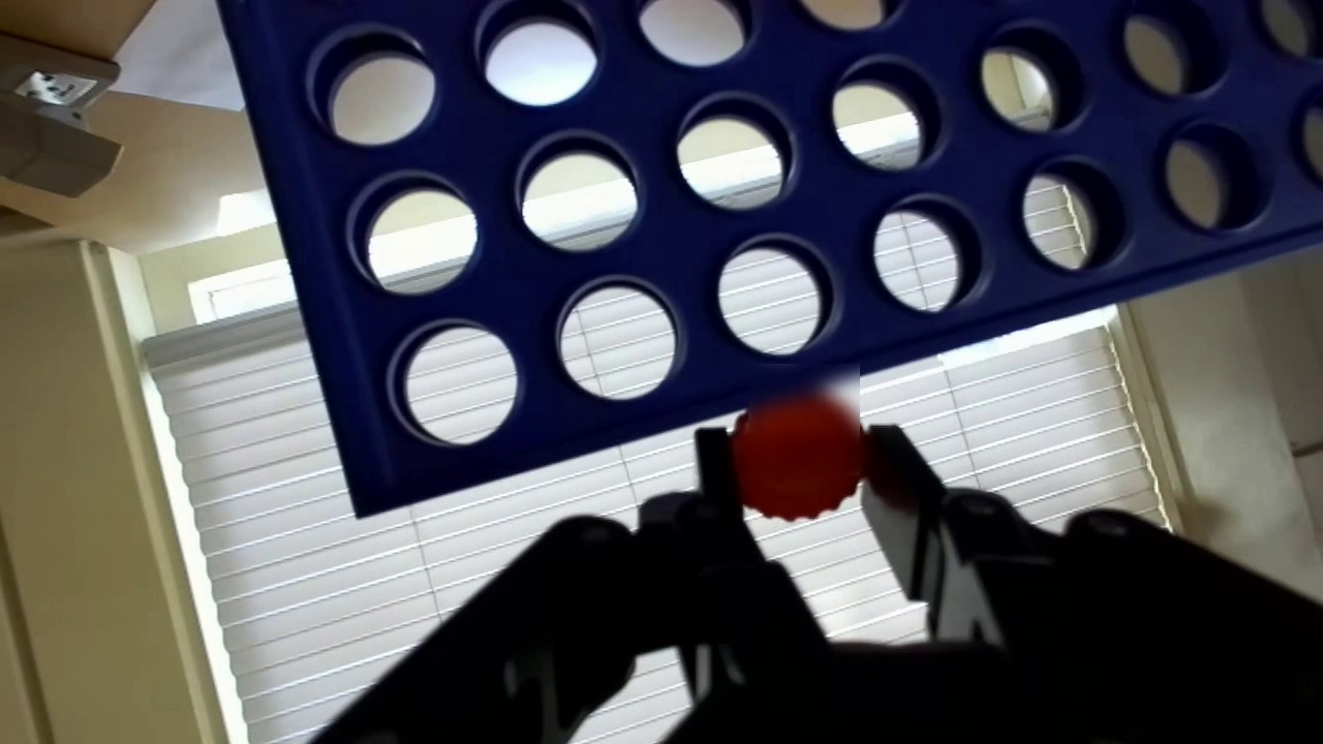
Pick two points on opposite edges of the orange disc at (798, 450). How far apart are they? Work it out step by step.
True size ≈ 2.4 cm
Opposite edges: (791, 399), (809, 517)
Size in pixels = √((809 − 791)² + (517 − 399)²) = 119 px
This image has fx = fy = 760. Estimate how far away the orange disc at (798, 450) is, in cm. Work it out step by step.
Distance = focal length × true size / size in pixels = 760 × 2.4 / 119 = 15.3 cm
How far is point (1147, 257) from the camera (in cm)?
16.7
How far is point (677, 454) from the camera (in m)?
0.70
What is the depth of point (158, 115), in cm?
43.0
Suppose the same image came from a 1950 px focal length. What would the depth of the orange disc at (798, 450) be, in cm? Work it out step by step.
Distance = focal length × true size / size in pixels = 1950 × 2.4 / 119 = 39.3 cm
